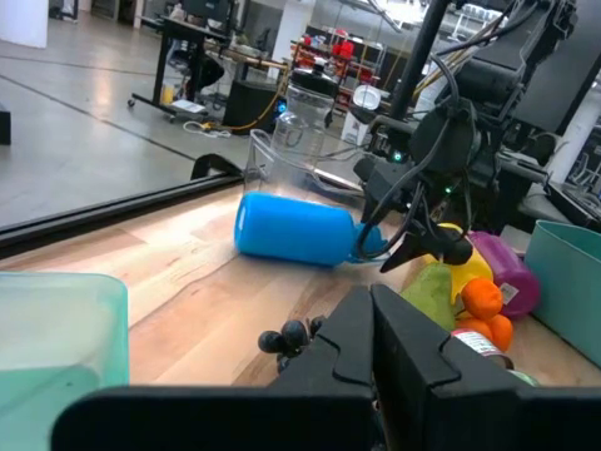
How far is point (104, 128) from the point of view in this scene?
3423 mm

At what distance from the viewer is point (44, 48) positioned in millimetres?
4955

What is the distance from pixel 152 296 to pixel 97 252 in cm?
8.3

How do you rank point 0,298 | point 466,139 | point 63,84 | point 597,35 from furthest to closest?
point 63,84
point 597,35
point 466,139
point 0,298

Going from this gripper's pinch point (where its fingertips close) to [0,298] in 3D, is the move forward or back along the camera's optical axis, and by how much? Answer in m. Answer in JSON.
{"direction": "forward", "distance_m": 0.163}

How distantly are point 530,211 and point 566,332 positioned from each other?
0.59 metres

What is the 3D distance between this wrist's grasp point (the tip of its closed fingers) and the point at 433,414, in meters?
0.05

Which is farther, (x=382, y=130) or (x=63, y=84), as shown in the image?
(x=63, y=84)

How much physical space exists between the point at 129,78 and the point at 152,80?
0.25m

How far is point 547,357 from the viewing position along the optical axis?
46.0 cm

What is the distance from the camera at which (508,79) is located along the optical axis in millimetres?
412

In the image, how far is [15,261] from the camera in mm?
362

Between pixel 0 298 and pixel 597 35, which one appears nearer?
pixel 0 298

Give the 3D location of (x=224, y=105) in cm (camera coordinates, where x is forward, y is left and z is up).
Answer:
(467.5, 84.3, 135.2)

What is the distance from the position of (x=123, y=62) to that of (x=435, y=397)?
6.09 m

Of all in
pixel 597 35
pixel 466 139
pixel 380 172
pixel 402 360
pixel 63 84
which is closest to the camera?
pixel 402 360

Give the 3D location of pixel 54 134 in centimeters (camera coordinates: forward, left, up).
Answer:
(302.5, 174.2, 64.6)

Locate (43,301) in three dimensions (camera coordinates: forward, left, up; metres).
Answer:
(0.282, 0.170, -0.050)

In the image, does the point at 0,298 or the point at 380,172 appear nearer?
the point at 0,298

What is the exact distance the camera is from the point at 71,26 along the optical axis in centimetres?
591.0

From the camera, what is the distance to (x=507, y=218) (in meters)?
0.98

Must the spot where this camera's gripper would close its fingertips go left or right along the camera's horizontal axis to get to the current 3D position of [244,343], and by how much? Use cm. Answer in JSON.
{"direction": "left", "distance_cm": 6.4}

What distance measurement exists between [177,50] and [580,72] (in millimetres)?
4060

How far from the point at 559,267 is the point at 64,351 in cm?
55.5

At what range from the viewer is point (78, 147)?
2.93 m

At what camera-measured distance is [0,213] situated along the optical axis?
78.15 inches

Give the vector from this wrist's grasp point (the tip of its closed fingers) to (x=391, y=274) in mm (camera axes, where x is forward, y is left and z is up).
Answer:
(420, -102, -45)
